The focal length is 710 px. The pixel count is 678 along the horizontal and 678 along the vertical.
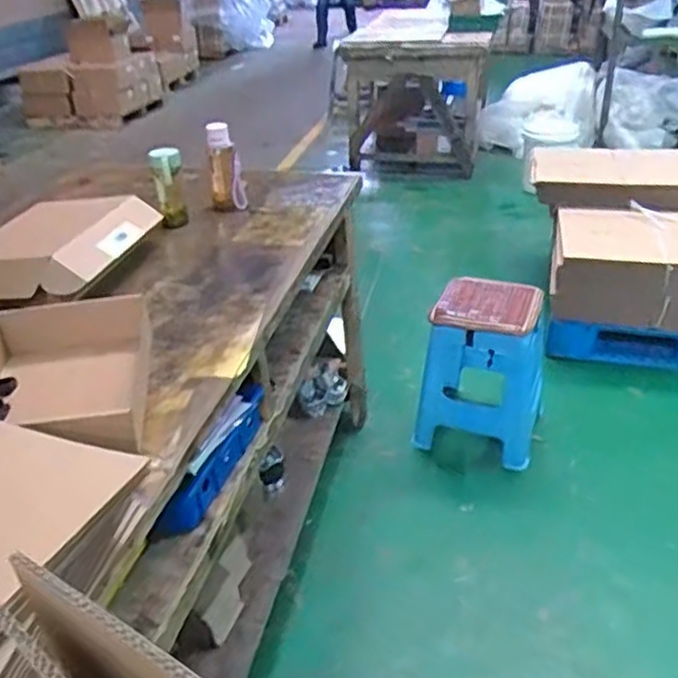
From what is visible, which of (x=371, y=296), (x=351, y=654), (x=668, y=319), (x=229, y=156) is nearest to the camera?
(x=351, y=654)

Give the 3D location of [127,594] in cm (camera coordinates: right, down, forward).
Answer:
(-31.5, 37.9, 104.7)

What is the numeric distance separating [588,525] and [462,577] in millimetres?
391

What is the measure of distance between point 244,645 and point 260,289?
698 mm

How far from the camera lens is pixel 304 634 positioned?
5.222ft

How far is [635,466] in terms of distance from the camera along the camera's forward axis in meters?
2.040

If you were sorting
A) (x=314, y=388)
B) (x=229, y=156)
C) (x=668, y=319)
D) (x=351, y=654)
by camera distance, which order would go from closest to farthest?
(x=351, y=654)
(x=229, y=156)
(x=314, y=388)
(x=668, y=319)

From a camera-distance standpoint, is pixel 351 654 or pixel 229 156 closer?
pixel 351 654

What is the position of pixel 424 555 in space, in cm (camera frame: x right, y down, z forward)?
(21.8, 55.4, 180.7)

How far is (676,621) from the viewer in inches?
63.72

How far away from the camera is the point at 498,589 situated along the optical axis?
5.578 ft

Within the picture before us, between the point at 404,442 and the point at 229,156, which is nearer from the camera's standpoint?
the point at 229,156

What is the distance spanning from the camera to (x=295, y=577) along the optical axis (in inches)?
67.46

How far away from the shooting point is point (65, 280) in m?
1.265

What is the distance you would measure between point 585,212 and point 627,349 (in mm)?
500

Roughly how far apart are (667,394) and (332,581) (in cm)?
127.6

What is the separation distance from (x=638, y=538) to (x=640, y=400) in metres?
0.561

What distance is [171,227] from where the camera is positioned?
172.2 centimetres

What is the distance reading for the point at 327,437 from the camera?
191.8 centimetres

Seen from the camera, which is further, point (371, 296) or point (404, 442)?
point (371, 296)

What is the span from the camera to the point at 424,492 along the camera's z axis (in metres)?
1.980

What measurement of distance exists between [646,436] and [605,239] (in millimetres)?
660

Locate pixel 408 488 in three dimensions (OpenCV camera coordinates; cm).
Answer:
(19.6, 42.3, 199.3)
